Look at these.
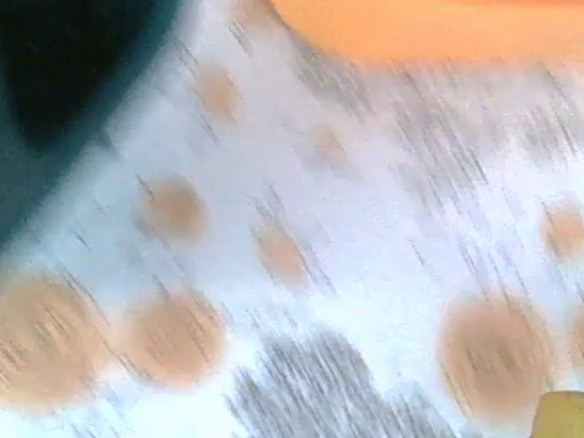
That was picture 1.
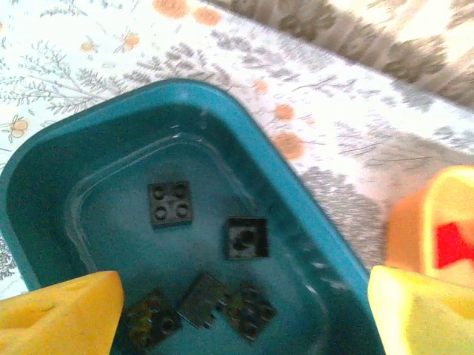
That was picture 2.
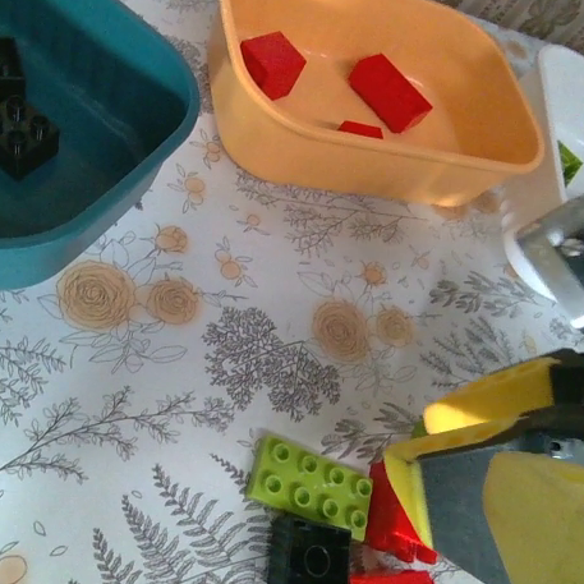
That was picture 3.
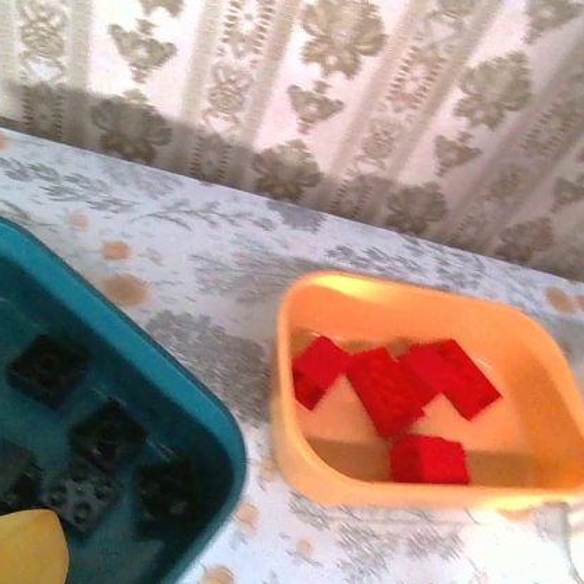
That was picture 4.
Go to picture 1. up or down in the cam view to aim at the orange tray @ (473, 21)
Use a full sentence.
In the camera picture, the jaws need to travel toward the orange tray @ (473, 21) by going up.

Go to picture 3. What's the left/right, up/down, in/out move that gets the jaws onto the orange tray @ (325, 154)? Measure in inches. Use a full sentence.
Using the gripper's own axes, the move from the fingertips to the orange tray @ (325, 154) is 2.2 inches right, 0.8 inches up and 9.3 inches forward.

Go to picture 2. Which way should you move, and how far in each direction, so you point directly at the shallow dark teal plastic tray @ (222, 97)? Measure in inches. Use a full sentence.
Aiming the tool tip at the shallow dark teal plastic tray @ (222, 97) without moving forward requires 0.6 inches left and 1.3 inches up.

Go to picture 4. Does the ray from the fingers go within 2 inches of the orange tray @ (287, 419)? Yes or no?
no

